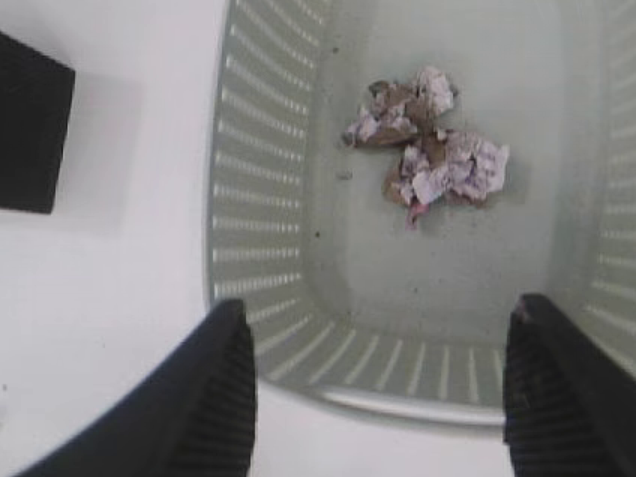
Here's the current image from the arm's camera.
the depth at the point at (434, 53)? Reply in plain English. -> Maybe 323 mm.
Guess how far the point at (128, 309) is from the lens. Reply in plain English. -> That's 344 mm.
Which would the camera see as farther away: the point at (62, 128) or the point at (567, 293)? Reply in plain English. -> The point at (62, 128).
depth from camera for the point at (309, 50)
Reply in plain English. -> That's 319 mm.
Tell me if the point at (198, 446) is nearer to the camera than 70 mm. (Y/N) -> N
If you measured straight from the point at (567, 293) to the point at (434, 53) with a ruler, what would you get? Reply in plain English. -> 120 mm
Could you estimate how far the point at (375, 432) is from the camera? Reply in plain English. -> Estimated at 320 mm.
